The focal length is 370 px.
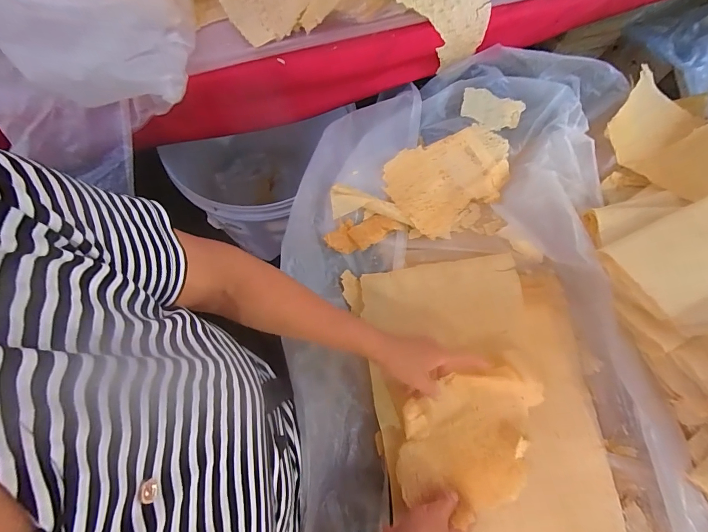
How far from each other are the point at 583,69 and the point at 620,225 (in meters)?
0.33

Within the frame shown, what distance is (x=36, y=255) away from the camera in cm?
18.2

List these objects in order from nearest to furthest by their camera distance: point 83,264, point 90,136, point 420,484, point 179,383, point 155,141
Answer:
1. point 83,264
2. point 179,383
3. point 420,484
4. point 90,136
5. point 155,141

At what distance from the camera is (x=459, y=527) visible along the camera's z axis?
44.0 centimetres

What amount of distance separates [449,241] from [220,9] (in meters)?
0.58

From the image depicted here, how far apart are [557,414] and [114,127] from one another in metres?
0.81

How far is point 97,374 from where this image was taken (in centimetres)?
19.4

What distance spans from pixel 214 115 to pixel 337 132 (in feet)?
0.74

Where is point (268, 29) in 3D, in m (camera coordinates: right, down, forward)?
(-0.143, -0.393, 0.609)

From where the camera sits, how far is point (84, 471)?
18.1 centimetres

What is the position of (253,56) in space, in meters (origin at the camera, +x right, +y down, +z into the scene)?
(-0.166, -0.347, 0.607)

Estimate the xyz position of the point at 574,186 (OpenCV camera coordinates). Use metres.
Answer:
(0.378, -0.135, 0.625)

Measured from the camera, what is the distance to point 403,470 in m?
0.50

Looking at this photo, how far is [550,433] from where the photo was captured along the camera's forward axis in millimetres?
537

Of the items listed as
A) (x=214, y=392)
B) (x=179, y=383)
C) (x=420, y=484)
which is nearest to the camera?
(x=179, y=383)

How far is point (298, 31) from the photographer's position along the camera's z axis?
0.62 metres

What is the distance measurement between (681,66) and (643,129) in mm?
604

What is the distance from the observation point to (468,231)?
2.109ft

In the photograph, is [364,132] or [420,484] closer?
[420,484]

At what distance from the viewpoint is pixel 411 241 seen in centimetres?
62.2

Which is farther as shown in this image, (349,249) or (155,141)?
(155,141)

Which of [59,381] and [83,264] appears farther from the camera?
[83,264]

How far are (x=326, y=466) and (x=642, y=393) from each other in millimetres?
456
